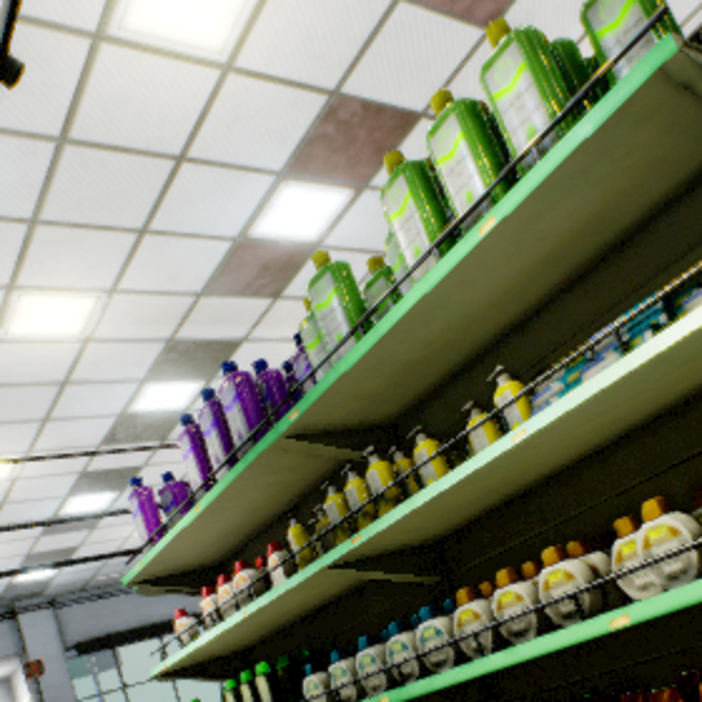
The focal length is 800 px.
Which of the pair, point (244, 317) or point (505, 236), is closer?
point (505, 236)

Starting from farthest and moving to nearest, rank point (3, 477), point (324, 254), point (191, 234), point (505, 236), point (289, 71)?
point (3, 477) → point (191, 234) → point (289, 71) → point (324, 254) → point (505, 236)

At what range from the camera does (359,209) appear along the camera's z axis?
7997 mm

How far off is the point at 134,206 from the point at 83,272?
92 centimetres

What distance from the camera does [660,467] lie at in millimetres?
2617

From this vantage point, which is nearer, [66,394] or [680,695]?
[680,695]

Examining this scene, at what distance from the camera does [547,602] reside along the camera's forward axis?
227 cm

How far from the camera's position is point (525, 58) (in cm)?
245

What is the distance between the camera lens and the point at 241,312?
8970 mm

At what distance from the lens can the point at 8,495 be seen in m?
11.3

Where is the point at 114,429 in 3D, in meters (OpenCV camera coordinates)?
(-3.02, 1.10, 10.56)

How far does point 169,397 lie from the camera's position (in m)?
10.2

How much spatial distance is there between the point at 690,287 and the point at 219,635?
9.19 feet

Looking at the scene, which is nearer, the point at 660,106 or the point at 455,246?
the point at 660,106

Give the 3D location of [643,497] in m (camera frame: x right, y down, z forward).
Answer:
(1.01, 0.51, 2.67)

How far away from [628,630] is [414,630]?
0.83m

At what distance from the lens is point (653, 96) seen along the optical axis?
209 centimetres

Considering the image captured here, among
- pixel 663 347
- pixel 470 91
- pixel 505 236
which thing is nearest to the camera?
pixel 663 347

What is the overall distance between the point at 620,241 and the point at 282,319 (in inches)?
269

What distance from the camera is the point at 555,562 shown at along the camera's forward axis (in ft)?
7.66

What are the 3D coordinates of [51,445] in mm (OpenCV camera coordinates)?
(-3738, 1267, 10347)

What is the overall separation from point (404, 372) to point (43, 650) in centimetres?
1578

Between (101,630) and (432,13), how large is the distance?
1516 cm
